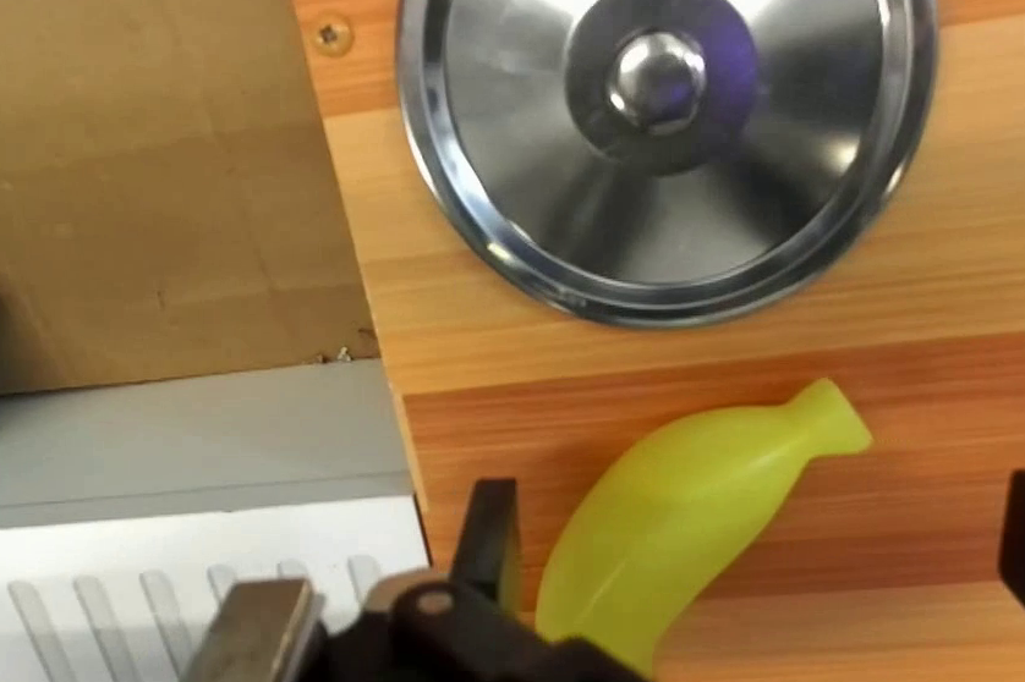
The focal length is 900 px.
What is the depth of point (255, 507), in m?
0.22
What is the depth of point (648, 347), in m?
0.19
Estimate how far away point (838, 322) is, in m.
0.19
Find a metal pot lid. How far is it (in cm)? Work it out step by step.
Position in the image: (664, 115)
Edges: (412, 146), (915, 146)
Apparent size = 915 - 412 = 503 px
True size ≈ 9.6 cm
Distance from the camera = focal length × true size / apparent size = 900 × 9.6 / 503 = 17.2 cm
